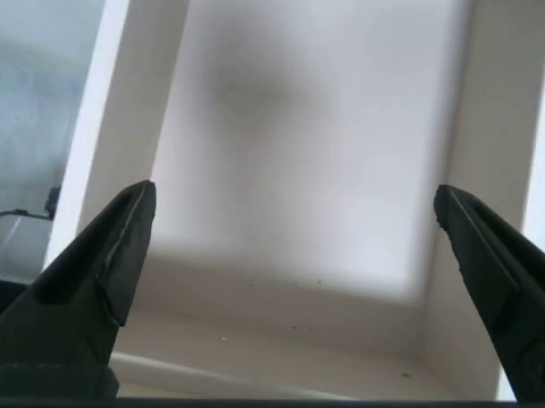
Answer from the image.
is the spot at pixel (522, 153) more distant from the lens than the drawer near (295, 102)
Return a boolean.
False
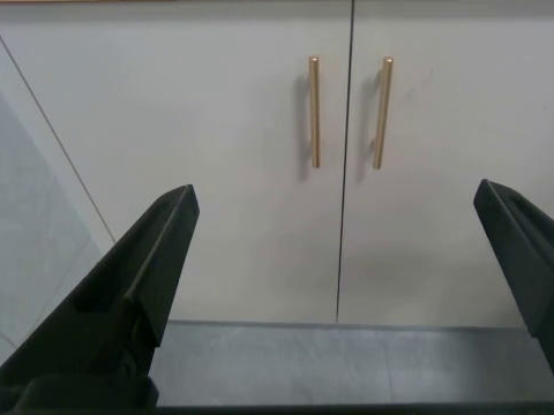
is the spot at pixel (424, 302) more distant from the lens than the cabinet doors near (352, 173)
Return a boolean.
True
